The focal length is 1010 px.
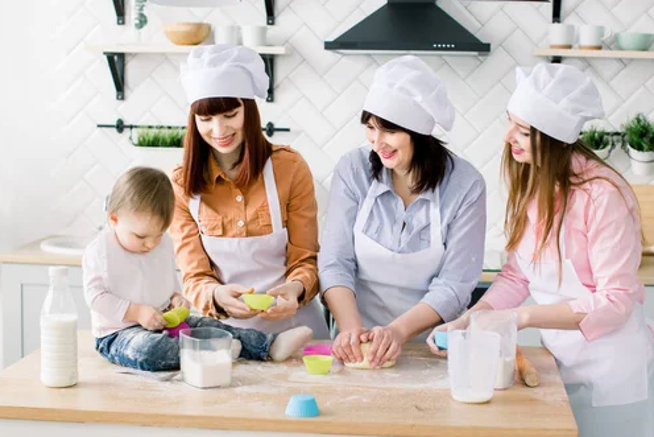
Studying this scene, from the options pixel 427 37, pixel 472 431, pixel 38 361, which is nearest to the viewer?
pixel 472 431

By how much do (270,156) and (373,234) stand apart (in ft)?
1.19

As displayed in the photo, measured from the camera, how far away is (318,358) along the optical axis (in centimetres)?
232

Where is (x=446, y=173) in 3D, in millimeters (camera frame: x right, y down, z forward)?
(316, -119, 2674)

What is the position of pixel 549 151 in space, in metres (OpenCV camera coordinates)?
(0.53, -0.16, 2.42)

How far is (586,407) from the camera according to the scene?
2417 millimetres

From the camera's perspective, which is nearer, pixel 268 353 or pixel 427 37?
pixel 268 353

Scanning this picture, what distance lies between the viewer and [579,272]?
7.96 feet

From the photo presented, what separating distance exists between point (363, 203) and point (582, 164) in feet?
1.94

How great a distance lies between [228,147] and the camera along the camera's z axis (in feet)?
8.60

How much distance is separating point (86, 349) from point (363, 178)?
0.84m

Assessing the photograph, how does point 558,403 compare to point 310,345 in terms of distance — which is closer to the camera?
point 558,403

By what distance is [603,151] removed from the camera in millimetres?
4319

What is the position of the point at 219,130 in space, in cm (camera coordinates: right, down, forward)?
(-28, -23, 260)

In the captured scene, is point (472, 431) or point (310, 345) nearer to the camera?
point (472, 431)

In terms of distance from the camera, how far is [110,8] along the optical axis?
4.56 m

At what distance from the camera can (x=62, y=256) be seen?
412 cm

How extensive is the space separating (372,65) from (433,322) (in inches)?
82.5

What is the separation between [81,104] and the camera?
4613mm

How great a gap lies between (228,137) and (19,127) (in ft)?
7.63

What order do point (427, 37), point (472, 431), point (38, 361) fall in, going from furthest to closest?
point (427, 37)
point (38, 361)
point (472, 431)

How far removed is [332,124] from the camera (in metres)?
4.51

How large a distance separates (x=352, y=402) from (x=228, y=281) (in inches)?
31.2
